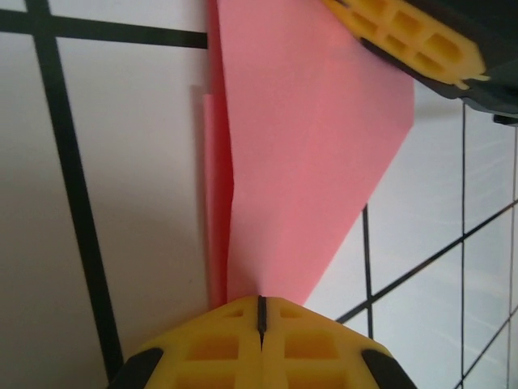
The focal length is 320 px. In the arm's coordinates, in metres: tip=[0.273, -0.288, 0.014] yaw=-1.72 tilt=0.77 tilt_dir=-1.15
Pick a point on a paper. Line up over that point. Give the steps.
Paper: pixel (307, 146)
Spot straight below the gripper: (250, 307)
Offset right in the picture ≈ 0.022 m
Offset up in the picture ≈ 0.050 m
Picture right, in the arm's axes = (cos(yaw), sin(yaw)) = (cos(-1.72), sin(-1.72)) = (-0.149, -0.989)
Picture up, in the arm's axes = (-sin(yaw), cos(yaw)) = (0.989, -0.149)
Move = offset right * picture right + offset up * picture up = 0.022 * (-0.149, -0.989) + 0.050 * (0.989, -0.149) = (0.046, -0.029) m
Goal = tip + move = (0.273, -0.288) + (0.046, -0.029) = (0.319, -0.317) m
Length of the move = sqrt(0.046^2 + (-0.029)^2) = 0.054 m
Already lined up (within 0.02 m)? 0.054 >= 0.02, so no
